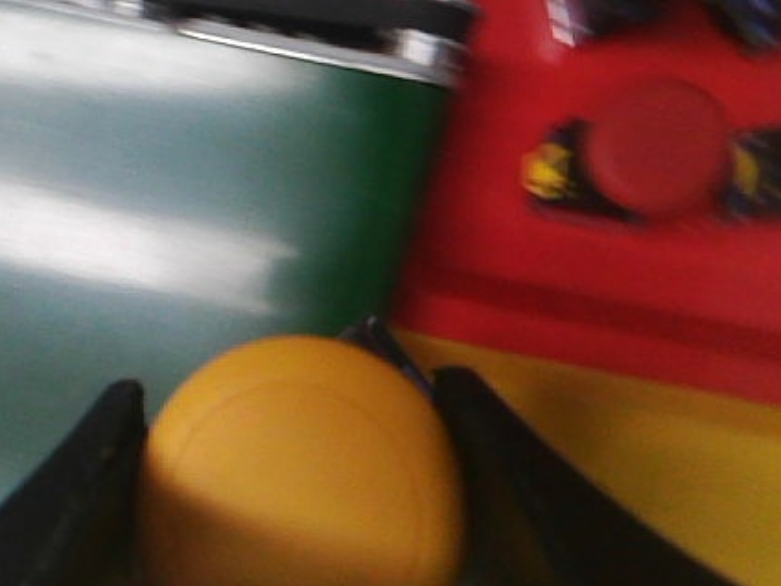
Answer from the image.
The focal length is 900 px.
Operator: Depth to the red tray at <761, 308>, please.
Robot: 31.0 cm
Operator: Would you say the red button at <660, 139> is wider than 2 cm?
Robot: yes
Operator: Need depth of the red button at <660, 139> from the camera.
Robot: 24.1 cm
